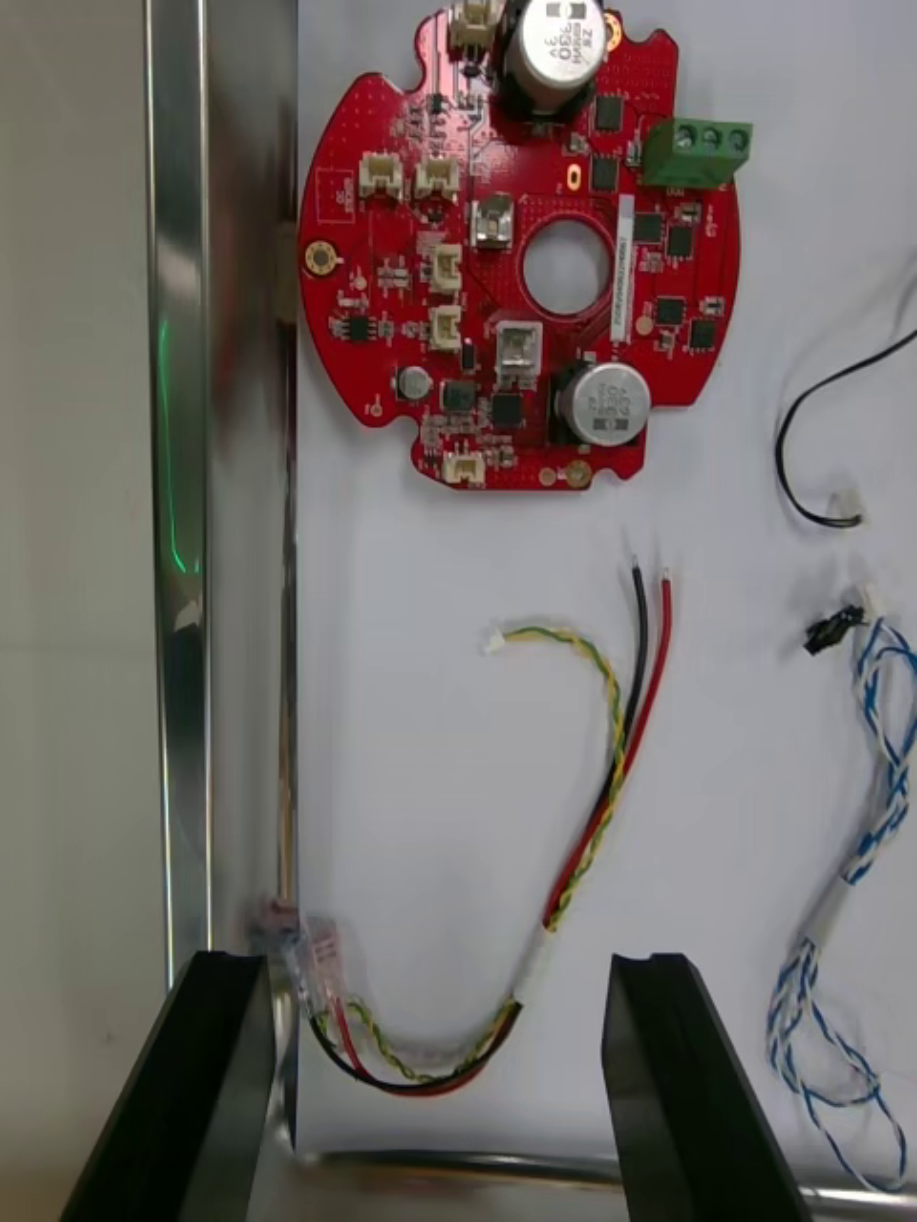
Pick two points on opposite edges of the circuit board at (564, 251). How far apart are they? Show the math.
Real span ~ 9.0 cm
Edge pixels: (298, 251), (738, 251)
Span in pixels = 738 - 298 = 440 px
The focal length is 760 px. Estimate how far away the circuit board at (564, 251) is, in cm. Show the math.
Depth = focal length * real span / span in pixels = 760 * 9.0 / 440 = 15.5 cm
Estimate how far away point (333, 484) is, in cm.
17.2
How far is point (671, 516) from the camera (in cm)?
17.3
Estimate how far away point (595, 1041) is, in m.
0.21
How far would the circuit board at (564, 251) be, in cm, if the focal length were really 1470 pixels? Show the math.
Depth = focal length * real span / span in pixels = 1470 * 9.0 / 440 = 30.1 cm
